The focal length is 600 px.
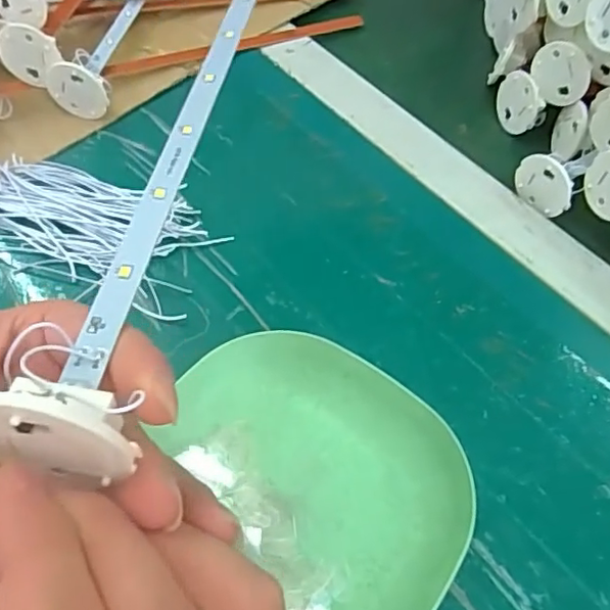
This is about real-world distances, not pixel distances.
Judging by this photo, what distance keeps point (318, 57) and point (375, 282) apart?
20.5cm

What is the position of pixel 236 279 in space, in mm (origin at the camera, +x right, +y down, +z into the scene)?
(-39, -14, 339)

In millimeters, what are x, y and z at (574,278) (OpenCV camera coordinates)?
(157, -15, 351)

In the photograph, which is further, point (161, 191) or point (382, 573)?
point (382, 573)

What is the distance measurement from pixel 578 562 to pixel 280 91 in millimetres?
336

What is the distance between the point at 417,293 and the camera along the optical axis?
1.105 ft

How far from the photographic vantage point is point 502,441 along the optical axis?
0.960 ft

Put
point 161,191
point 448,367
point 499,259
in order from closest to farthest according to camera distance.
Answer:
point 161,191 < point 448,367 < point 499,259

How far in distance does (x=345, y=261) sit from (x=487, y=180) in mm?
111

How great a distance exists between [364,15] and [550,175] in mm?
220

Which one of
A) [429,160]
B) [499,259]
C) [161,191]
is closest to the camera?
[161,191]

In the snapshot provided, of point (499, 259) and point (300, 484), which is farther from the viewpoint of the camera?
point (499, 259)

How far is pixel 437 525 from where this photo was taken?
26.0 cm

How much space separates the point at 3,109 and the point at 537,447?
0.378 meters

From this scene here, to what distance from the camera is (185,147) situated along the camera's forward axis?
0.661 ft

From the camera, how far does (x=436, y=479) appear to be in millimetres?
267

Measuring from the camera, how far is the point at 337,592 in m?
0.250

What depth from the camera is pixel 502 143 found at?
427 millimetres

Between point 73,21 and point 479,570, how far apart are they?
1.433ft

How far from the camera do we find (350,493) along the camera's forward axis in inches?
10.75

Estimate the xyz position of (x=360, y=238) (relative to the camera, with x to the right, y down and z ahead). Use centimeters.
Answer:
(3.3, -3.9, 35.8)

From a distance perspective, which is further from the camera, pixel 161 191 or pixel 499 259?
pixel 499 259

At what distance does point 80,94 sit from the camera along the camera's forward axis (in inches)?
15.28
